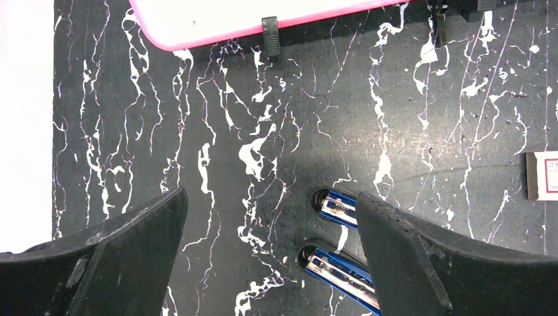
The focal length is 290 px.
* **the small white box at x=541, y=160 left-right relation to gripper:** right
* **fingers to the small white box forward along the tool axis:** 5.9 centimeters
